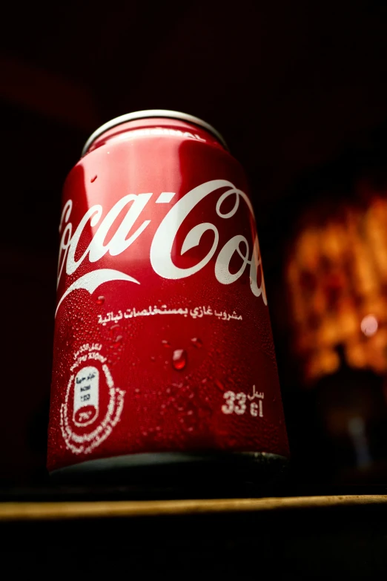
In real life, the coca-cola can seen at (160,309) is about 0.11 m long.
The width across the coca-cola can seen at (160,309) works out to 0.07 m.
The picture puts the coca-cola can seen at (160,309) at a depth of 0.18 m.
